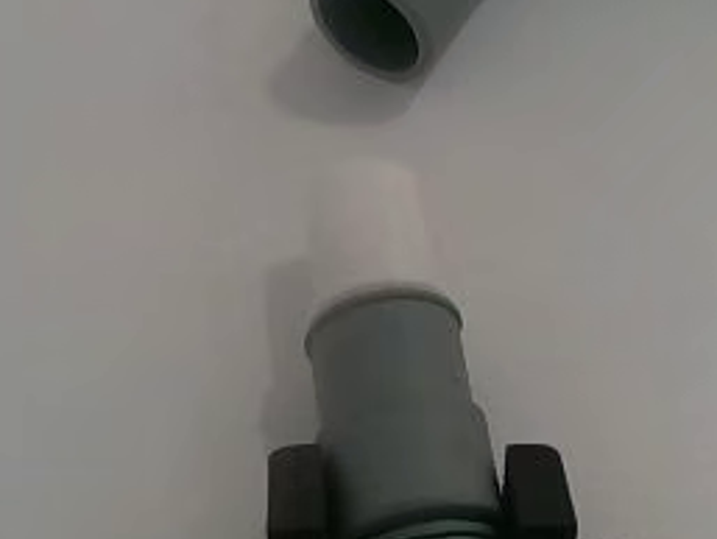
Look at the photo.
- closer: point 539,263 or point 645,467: Point 645,467
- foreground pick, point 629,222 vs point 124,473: Point 124,473
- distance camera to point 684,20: 24.1 centimetres
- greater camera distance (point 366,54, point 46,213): Point 366,54
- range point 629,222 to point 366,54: 6.3 centimetres
